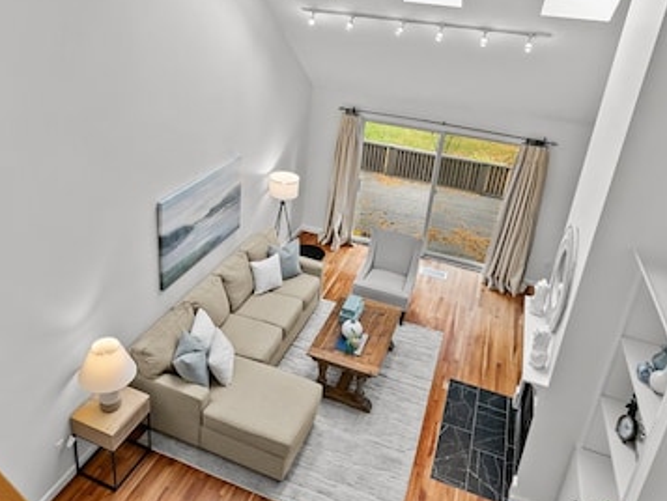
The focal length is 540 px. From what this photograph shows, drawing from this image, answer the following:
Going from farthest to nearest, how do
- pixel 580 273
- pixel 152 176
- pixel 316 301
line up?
1. pixel 316 301
2. pixel 152 176
3. pixel 580 273

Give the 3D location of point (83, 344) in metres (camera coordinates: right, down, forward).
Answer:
(-1.63, 0.60, 3.50)

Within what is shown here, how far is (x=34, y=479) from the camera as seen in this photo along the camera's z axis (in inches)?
132

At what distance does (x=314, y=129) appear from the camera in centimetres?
687

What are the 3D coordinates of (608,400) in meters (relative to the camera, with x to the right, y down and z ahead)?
(1.56, 0.83, 3.23)

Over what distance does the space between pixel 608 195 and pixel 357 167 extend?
434 cm

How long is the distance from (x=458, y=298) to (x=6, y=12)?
5328mm

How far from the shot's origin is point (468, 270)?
7.03 m

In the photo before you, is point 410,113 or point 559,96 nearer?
point 559,96

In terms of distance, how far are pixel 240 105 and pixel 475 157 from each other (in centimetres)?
316

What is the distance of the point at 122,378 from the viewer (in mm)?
3315

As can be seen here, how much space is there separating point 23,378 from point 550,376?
305cm

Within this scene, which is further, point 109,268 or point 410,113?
point 410,113

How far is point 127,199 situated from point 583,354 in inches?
117

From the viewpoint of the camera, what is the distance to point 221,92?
4.41 m

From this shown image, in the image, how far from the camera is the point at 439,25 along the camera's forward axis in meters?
4.37

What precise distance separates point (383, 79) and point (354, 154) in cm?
121

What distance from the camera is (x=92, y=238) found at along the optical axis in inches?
131

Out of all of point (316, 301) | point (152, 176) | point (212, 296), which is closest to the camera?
point (152, 176)

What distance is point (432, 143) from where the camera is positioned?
6617 millimetres

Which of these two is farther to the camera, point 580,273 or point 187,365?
point 187,365

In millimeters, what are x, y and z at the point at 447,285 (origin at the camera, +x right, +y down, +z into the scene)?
(1376, 389, 6668)

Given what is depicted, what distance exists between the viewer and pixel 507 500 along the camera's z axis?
394cm
